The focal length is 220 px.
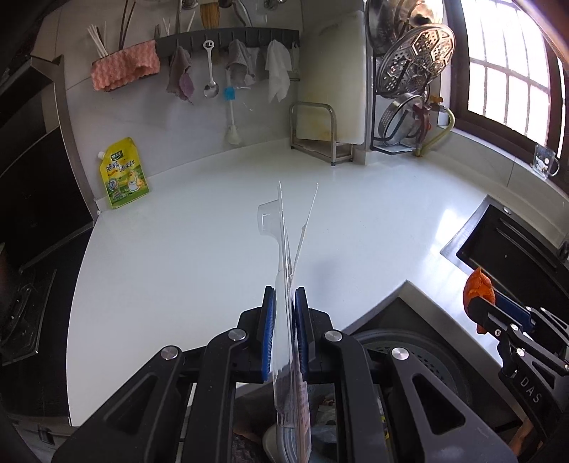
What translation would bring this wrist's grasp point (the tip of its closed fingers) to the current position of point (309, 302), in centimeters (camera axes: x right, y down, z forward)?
(2.9, 3.9, 11.1)

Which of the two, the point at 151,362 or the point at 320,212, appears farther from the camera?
the point at 320,212

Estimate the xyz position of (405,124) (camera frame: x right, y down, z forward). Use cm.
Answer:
(32.5, -30.6, 46.1)

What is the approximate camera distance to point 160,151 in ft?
1.685

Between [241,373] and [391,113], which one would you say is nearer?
[241,373]

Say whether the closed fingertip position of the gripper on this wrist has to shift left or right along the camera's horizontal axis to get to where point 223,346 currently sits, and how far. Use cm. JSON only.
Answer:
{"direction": "left", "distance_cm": 2.3}

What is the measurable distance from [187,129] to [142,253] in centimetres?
39.0

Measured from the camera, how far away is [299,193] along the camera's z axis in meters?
0.448

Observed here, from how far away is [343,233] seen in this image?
33.6cm

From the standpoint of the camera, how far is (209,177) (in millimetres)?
558

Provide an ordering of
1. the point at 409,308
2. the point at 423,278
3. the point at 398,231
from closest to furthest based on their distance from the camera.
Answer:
1. the point at 423,278
2. the point at 409,308
3. the point at 398,231

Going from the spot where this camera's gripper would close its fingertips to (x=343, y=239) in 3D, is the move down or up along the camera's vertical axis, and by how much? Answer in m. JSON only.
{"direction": "up", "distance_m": 0.033}

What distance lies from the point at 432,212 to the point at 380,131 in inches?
11.00

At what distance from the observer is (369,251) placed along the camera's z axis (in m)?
0.301

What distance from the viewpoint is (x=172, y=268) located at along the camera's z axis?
11.53 inches

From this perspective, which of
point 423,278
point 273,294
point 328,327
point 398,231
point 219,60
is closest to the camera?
point 328,327

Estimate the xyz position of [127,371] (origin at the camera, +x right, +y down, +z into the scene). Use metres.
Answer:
(-0.178, 0.150, 0.164)

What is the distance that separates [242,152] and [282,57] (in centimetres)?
32.8

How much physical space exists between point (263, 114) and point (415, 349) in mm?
713

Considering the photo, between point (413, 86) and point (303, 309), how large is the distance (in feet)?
2.142

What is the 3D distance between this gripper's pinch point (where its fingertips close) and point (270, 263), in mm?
164

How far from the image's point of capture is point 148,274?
0.937ft

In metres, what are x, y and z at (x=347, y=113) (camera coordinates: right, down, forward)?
(0.155, -0.305, 0.456)

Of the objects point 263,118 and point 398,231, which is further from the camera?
point 263,118

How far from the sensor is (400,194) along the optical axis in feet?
1.423

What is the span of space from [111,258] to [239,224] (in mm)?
264

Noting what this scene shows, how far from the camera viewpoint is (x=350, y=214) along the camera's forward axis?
377 mm
